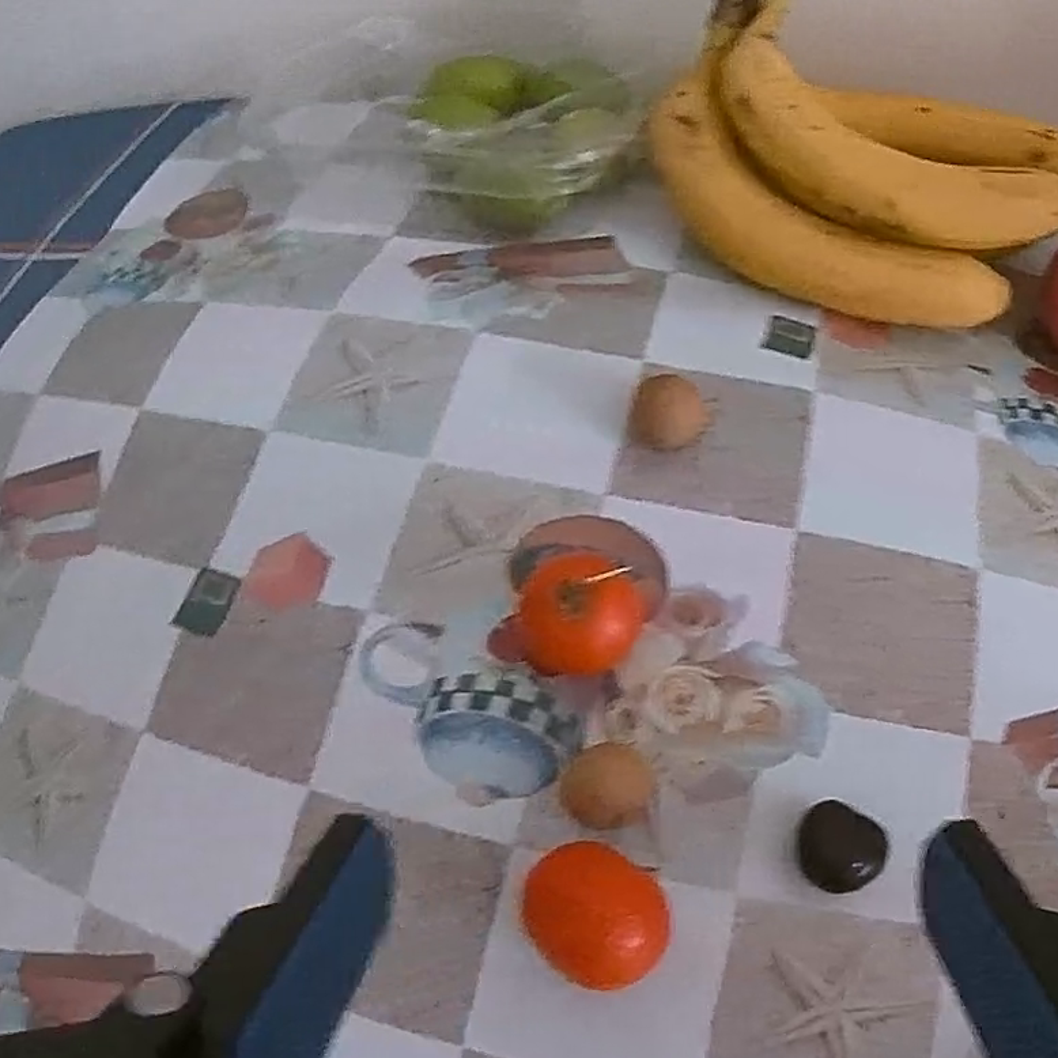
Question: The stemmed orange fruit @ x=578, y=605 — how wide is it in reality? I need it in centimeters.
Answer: Side to side, the width of the stemmed orange fruit @ x=578, y=605 is about 4 cm.

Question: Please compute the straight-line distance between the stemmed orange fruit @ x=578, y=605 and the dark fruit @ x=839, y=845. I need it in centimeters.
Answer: The Euclidean distance from the stemmed orange fruit @ x=578, y=605 to the dark fruit @ x=839, y=845 measures 10 cm.

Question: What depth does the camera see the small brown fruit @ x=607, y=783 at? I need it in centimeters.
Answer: The distance from the camera to the small brown fruit @ x=607, y=783 is 22 cm.

